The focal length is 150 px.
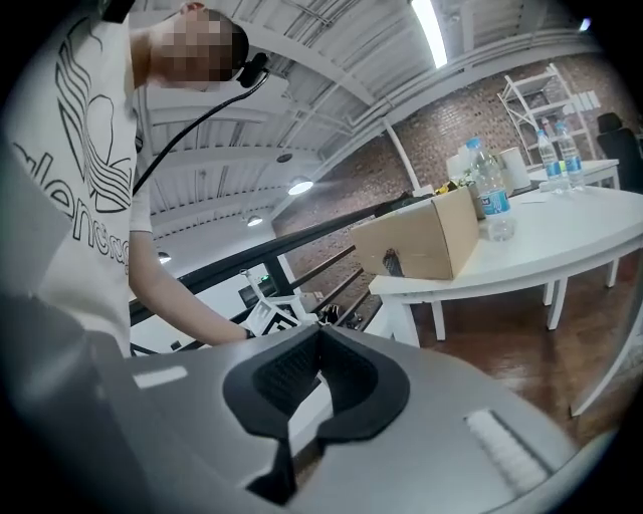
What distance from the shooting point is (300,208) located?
4.203 metres

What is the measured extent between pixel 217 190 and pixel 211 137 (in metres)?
1.483

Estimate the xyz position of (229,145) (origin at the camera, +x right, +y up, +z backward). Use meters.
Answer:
(-1.419, 1.673, -1.806)

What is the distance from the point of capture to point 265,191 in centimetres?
370.4

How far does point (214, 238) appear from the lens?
3.965 m

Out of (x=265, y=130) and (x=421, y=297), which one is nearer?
(x=421, y=297)

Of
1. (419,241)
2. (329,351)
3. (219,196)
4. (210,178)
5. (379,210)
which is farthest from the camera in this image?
(219,196)

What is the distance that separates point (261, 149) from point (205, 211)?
1.947 metres

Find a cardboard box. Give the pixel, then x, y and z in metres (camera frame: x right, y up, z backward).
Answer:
(422, 240), at (0.164, 0.023, -0.223)

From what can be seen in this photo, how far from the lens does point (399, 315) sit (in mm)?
352

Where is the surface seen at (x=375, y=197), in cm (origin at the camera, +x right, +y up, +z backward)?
(103.8, 113.0, -280.3)

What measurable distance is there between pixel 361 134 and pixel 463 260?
10.356ft

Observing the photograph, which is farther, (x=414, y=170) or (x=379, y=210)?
(x=414, y=170)

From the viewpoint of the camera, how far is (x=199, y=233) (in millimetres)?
3674

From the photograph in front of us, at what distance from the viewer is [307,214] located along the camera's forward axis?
4107mm

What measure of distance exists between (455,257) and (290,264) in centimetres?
510.9

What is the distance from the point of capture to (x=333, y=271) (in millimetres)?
3823

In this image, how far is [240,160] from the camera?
1969 millimetres
